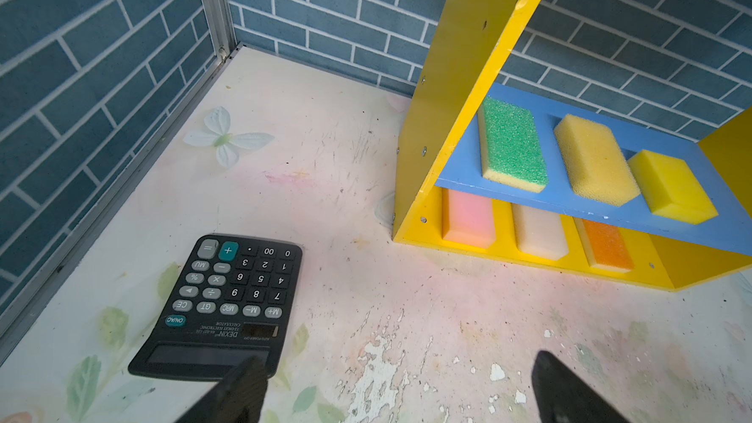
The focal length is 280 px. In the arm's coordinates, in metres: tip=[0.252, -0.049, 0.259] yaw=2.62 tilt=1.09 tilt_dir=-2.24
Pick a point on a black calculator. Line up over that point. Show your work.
Black calculator: at (220, 305)
Where the gripper would land: (323, 399)
Offset right in the picture ≈ -0.116 m
Offset up in the picture ≈ 0.076 m
Picture right, in the arm's axes = (cos(yaw), sin(yaw)) = (cos(2.62), sin(2.62)) = (-0.867, 0.498)
Picture up, in the arm's axes = (-sin(yaw), cos(yaw)) = (-0.498, -0.867)
Move = offset right · picture right + offset up · picture up = -0.116 · (-0.867, 0.498) + 0.076 · (-0.498, -0.867) = (0.063, -0.124) m
Goal = tip + move = (0.252, -0.049) + (0.063, -0.124) = (0.315, -0.173) m
Distance to move = √(0.063² + (-0.124)²) = 0.139 m
Lined up already (within 0.02 m)? 0.139 ≥ 0.02, so no
